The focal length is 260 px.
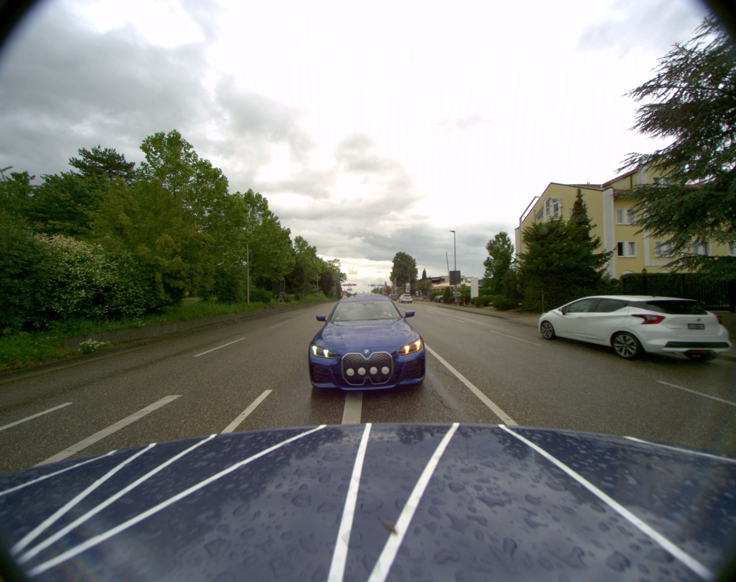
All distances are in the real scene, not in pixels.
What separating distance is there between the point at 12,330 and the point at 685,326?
15.8m

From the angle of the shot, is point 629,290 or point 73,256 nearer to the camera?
point 73,256

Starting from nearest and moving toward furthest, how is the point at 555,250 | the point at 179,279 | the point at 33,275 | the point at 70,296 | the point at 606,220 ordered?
the point at 33,275
the point at 70,296
the point at 179,279
the point at 555,250
the point at 606,220

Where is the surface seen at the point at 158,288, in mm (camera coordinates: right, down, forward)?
(-8723, -244, 10681)

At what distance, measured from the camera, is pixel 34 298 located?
7390 millimetres

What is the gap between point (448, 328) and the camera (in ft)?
38.0

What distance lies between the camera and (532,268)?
15.3m

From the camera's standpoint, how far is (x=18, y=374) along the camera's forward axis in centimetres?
615

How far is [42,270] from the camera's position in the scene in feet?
23.4

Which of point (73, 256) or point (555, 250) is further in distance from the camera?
point (555, 250)

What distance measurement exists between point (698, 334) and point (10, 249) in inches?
603

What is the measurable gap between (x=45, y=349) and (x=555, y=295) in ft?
70.6

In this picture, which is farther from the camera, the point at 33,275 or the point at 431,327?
the point at 431,327

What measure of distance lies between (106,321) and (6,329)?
9.90ft

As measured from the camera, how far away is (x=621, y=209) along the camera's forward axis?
982 inches

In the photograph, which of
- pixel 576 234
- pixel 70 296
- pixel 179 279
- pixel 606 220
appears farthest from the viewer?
pixel 606 220

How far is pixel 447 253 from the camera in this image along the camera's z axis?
3502cm

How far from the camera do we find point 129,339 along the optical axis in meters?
9.44

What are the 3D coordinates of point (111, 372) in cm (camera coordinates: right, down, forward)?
(-625, 191, 626)

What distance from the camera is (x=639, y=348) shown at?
17.8 feet

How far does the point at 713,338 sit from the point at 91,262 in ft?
53.5

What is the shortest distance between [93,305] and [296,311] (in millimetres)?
18187

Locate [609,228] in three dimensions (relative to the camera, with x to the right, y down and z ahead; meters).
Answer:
(22.70, -6.20, 24.44)
